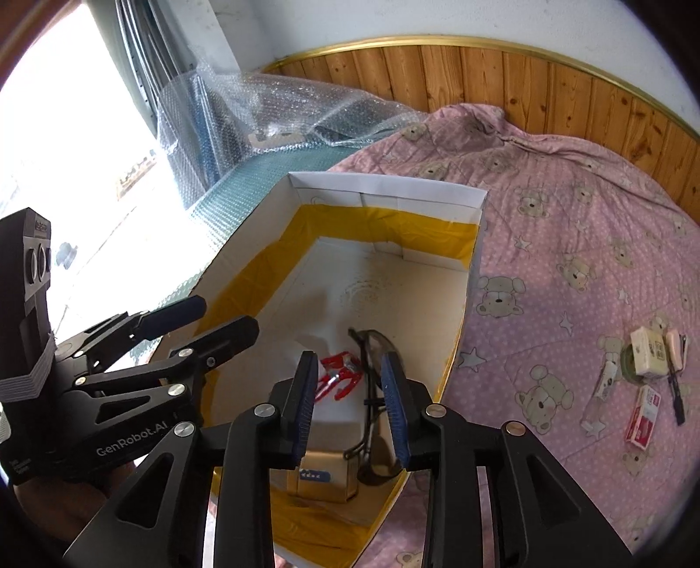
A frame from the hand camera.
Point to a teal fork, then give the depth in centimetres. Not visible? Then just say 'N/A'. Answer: N/A
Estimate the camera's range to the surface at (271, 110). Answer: around 57.9 centimetres
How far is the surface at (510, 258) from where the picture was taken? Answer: around 29.3 centimetres
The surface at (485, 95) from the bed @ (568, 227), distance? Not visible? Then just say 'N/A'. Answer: around 33.1 centimetres
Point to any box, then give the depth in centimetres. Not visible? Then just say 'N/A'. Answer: (385, 186), 25.0 centimetres
